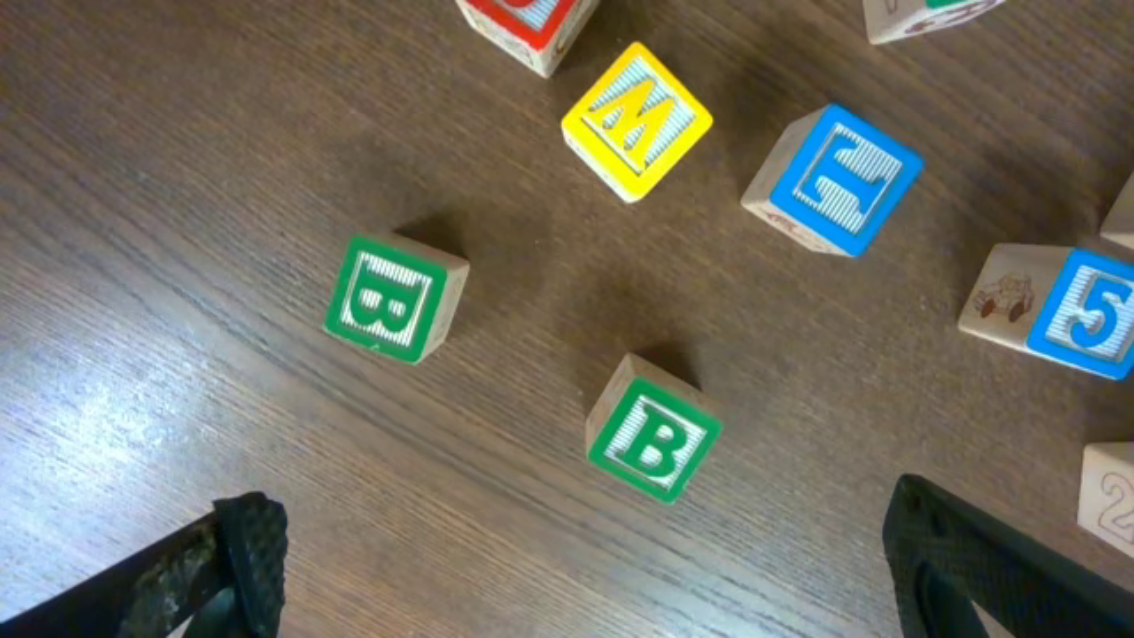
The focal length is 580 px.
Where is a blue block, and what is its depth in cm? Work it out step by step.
Position in the image: (840, 188)
Edges: (814, 230), (879, 131)
Size in the image = sqrt((879 - 814)^2 + (230 - 131)^2) = 118 px
Real size: about 3.0 cm
Distance from the camera = focal length * real size / size in the image = 580 * 3.0 / 118 = 14.7 cm
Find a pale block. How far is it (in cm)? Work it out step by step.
Position in the image: (1108, 458)
Edges: (1105, 443), (1105, 541)
Size in the image = 541 - 443 = 98 px
Real size: about 3.2 cm
Distance from the camera = focal length * real size / size in the image = 580 * 3.2 / 98 = 18.9 cm
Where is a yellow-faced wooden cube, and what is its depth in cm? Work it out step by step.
Position in the image: (635, 123)
Edges: (596, 85), (675, 164)
Size in the image = sqrt((675 - 596)^2 + (164 - 85)^2) = 112 px
Real size: about 2.9 cm
Distance from the camera = focal length * real size / size in the image = 580 * 2.9 / 112 = 15.0 cm
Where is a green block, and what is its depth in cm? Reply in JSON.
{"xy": [399, 286], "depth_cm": 16.3}
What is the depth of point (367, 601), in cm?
21.6
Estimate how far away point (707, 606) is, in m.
0.209
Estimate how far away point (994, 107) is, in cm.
17.7
